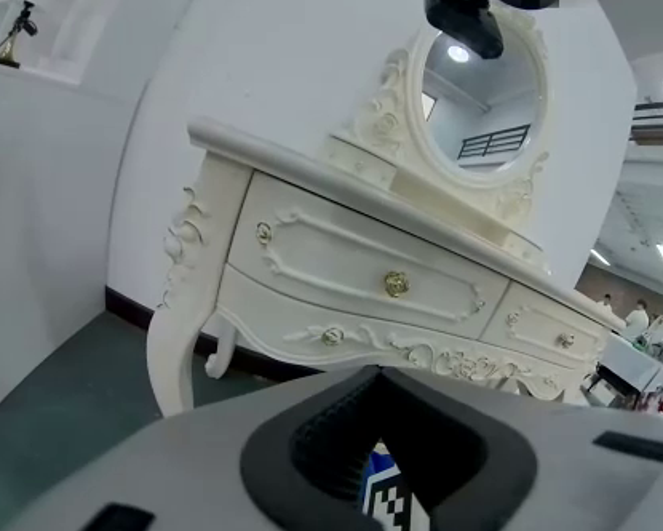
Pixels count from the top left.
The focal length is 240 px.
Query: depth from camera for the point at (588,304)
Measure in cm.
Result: roughly 30.2 cm
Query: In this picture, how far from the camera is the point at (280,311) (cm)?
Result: roughly 29.4 cm
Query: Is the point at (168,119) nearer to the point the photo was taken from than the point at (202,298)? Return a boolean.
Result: false
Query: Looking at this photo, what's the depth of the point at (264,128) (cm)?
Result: roughly 61.3 cm
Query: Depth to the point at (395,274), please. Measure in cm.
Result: roughly 27.4 cm
